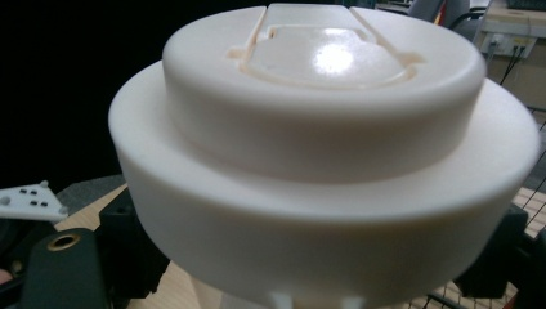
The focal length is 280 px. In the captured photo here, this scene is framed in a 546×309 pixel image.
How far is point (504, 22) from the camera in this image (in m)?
1.17

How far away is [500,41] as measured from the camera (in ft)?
3.94

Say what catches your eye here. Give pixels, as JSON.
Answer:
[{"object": "lid", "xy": [322, 160]}]

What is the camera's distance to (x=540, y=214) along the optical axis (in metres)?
0.37

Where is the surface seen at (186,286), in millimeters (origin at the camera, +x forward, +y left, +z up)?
(314, 97, -149)

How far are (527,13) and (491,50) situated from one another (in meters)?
0.23

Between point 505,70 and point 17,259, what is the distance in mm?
1668

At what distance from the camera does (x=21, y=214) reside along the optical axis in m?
0.20

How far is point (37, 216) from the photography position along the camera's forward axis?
201mm

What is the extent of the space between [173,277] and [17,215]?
0.573 feet

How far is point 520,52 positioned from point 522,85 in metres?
0.15

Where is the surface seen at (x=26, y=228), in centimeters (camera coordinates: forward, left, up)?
(20.4, 18.1, -5.5)

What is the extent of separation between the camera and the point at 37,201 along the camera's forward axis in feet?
0.70

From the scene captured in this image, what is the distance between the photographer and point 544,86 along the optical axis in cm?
120.4

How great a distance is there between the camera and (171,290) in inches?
12.23
